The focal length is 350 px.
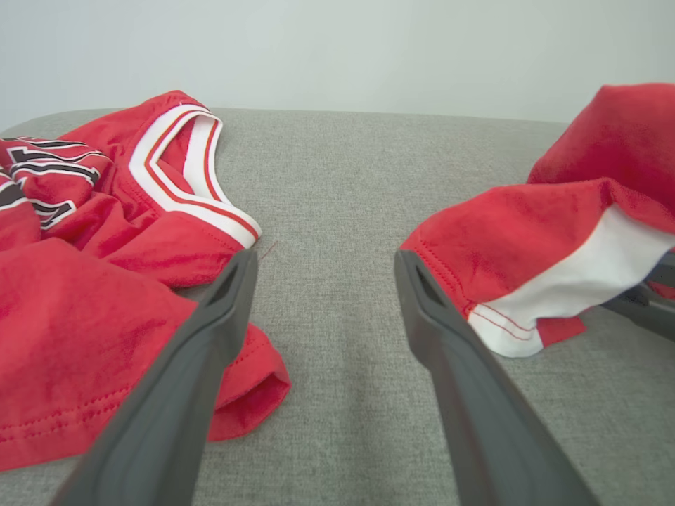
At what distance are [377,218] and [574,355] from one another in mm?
116

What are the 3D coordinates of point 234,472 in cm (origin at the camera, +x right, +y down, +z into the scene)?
(-3.4, 7.4, 11.2)

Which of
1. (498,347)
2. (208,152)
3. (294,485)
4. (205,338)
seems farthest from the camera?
(208,152)

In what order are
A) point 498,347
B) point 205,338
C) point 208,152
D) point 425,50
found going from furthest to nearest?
point 425,50
point 208,152
point 498,347
point 205,338

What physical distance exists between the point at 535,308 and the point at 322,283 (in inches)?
3.68

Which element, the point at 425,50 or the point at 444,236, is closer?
the point at 444,236

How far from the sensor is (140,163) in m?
0.204

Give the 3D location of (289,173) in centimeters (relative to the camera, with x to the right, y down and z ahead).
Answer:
(-3.4, -5.6, 23.6)

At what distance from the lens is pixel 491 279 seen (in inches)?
5.96

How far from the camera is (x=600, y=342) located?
0.163m

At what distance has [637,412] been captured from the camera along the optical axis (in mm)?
142

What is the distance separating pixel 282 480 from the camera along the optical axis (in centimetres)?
11.3

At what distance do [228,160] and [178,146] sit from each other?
0.037 m

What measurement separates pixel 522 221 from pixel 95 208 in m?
0.199

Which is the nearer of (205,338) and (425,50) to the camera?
(205,338)

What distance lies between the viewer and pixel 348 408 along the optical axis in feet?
0.429

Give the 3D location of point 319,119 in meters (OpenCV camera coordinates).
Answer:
(-0.016, -0.123, 0.309)

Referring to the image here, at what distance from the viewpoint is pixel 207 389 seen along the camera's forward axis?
2.78 inches

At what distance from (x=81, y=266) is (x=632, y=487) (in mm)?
209

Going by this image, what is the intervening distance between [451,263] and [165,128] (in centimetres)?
21.2

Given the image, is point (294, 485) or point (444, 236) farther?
point (444, 236)

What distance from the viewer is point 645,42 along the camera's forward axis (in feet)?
1.514

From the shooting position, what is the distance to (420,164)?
0.853 feet
